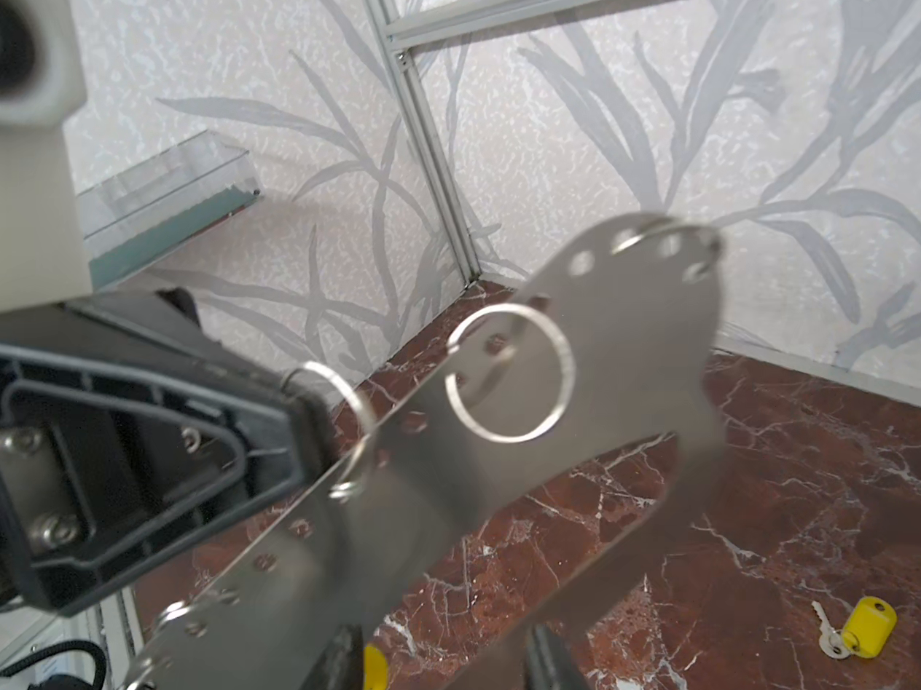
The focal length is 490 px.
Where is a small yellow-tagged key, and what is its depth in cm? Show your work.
Location: (870, 624)
Endpoints: (853, 654), (884, 601)
Apparent span = sqrt((884 - 853)^2 + (654 - 601)^2) = 61 px
Real span ≈ 4.8 cm
Distance = focal length * real span / apparent span = 490 * 4.8 / 61 = 38.6 cm
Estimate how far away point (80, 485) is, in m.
0.11
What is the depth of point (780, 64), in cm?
43.1
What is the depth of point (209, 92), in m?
0.64
